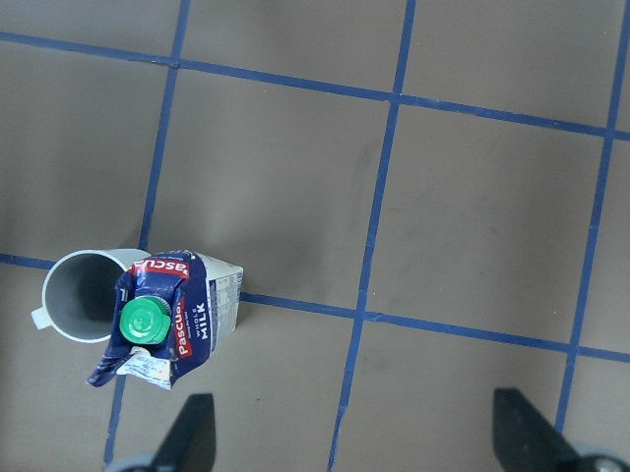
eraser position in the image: not in frame
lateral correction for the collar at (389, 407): not visible
the milk at (167, 321) left-right offset from the gripper axis (m): left by 0.109
